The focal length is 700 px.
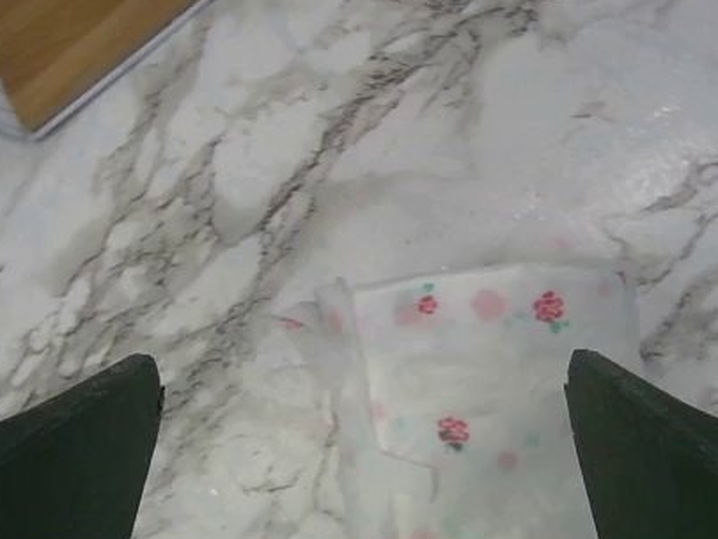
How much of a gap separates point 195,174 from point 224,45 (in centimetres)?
6.8

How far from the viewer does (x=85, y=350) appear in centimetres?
37.7

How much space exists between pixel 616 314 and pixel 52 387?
30.5 cm

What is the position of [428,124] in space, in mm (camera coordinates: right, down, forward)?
(32, -66, 320)

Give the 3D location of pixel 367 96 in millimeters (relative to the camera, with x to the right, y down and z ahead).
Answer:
(4, -82, 331)

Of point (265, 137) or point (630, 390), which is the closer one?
point (630, 390)

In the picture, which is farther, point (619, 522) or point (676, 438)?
point (619, 522)

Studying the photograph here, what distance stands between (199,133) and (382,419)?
0.21 meters

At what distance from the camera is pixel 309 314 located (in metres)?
0.24

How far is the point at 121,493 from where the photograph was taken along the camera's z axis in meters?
0.13

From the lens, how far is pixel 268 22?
0.35 metres

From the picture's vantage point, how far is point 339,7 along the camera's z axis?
33.9cm

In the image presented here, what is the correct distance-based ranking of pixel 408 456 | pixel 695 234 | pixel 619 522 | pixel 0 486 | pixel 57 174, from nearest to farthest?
pixel 0 486, pixel 619 522, pixel 408 456, pixel 695 234, pixel 57 174

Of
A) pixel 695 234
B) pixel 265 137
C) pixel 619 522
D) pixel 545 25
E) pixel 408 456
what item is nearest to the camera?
pixel 619 522

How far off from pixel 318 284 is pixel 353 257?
22 mm

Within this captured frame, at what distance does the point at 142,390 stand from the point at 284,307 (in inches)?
7.82

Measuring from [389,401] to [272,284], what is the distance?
141mm

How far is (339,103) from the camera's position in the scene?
1.102 feet

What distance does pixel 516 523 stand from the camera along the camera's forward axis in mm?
196

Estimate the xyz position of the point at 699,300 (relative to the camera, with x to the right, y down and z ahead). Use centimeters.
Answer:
(13.8, 1.3, 27.6)

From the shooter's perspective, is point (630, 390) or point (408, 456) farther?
point (408, 456)

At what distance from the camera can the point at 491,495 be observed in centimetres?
19.9

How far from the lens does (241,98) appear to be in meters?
0.35
